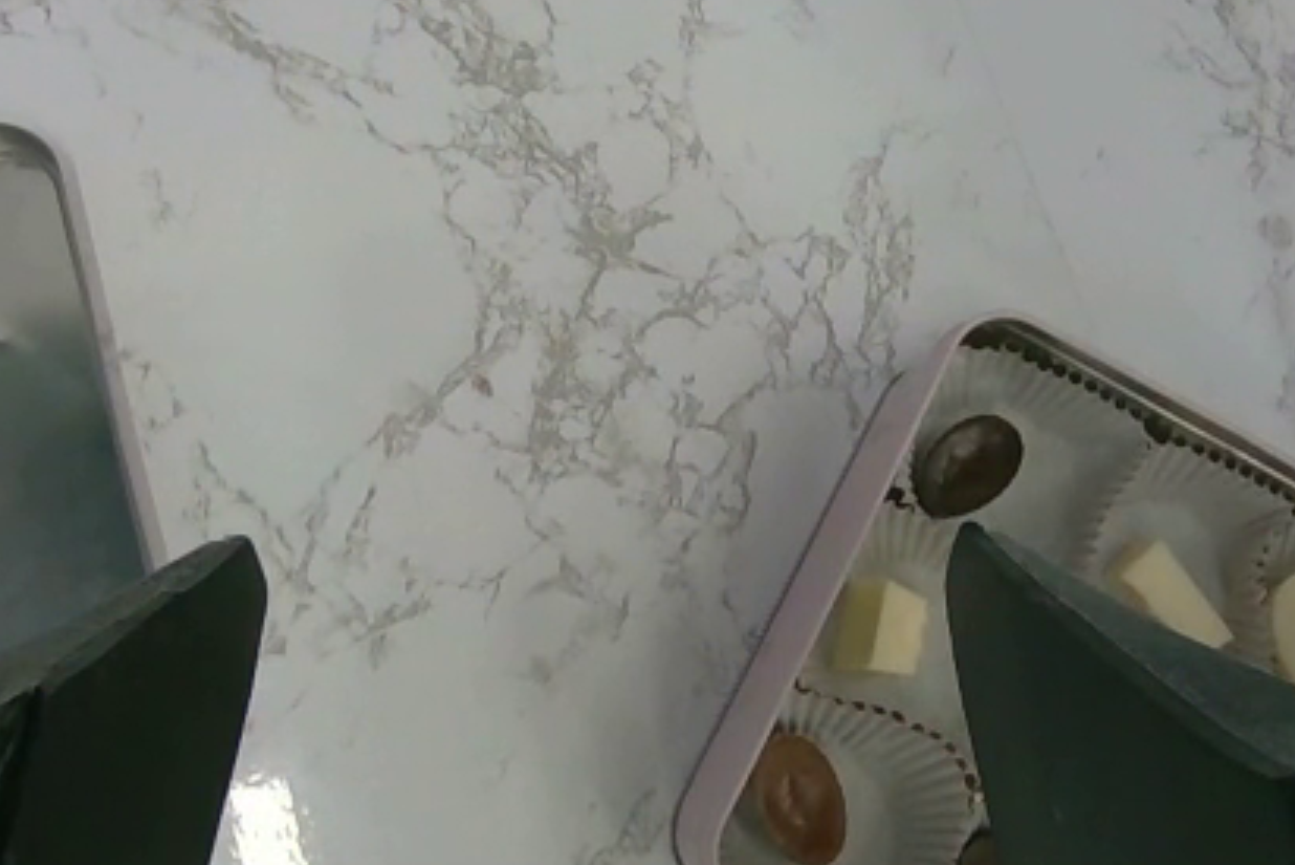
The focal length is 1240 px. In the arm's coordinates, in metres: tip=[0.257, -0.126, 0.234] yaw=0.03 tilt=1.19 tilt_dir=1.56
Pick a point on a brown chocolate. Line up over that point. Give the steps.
Brown chocolate: at (793, 784)
Spot straight below the gripper: (534, 705)
Gap right in the picture ≈ 0.070 m
Gap up in the picture ≈ -0.023 m
Picture right, in the arm's axes = (cos(yaw), sin(yaw)) = (cos(0.03), sin(0.03)) = (1.000, 0.030)
Picture up, in the arm's axes = (-sin(yaw), cos(yaw)) = (-0.030, 1.000)
Move = gap right × picture right + gap up × picture up = 0.070 × (1.000, 0.030) + (-0.023) × (-0.030, 1.000) = (0.071, -0.021) m
Goal = tip + move = (0.257, -0.126) + (0.071, -0.021) = (0.328, -0.147) m
Length of the move = √(0.071² + (-0.021)²) = 0.074 m
Lined up before moving (within 0.02 m)? 0.074 ≥ 0.02, so no
